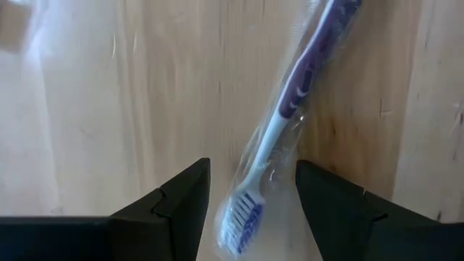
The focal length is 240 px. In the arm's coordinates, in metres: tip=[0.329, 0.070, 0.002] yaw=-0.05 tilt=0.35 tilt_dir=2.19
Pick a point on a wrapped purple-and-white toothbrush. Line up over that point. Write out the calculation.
Wrapped purple-and-white toothbrush: pixel (291, 101)
Where the gripper would land: (255, 173)
Offset right in the image ≈ 0.016 m
Offset up in the image ≈ 0.032 m
Image right, in the arm's axes = (cos(yaw), sin(yaw)) = (cos(-0.05), sin(-0.05)) = (0.999, -0.050)
Image up, in the arm's axes = (-sin(yaw), cos(yaw)) = (0.050, 0.999)
Move = offset right × image right + offset up × image up = 0.016 × (0.999, -0.050) + 0.032 × (0.050, 0.999) = (0.018, 0.031) m
Goal = tip + move = (0.329, 0.070) + (0.018, 0.031) = (0.347, 0.101) m
Length of the move = √(0.018² + 0.031²) = 0.036 m
Lined up before the move (within 0.02 m)? 0.036 ≥ 0.02, so no
